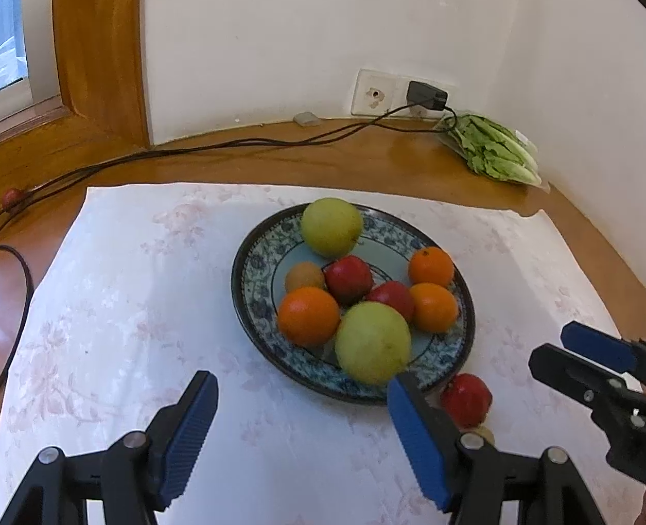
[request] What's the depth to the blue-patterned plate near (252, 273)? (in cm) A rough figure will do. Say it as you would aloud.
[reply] Twenty-one centimetres.
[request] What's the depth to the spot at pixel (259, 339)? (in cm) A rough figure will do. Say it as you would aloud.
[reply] Seventeen centimetres.
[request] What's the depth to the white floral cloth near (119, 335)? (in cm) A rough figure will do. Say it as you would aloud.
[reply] Seventeen centimetres.
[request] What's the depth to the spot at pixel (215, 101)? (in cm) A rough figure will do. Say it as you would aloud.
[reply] Thirty-seven centimetres.
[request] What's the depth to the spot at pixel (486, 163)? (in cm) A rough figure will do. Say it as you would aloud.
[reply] Forty-seven centimetres.
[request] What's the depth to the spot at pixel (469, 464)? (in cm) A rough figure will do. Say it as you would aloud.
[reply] Six centimetres.
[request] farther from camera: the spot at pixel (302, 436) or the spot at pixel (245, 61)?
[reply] The spot at pixel (245, 61).
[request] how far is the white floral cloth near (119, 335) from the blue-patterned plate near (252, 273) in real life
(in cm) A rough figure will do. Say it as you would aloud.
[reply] Ten centimetres.
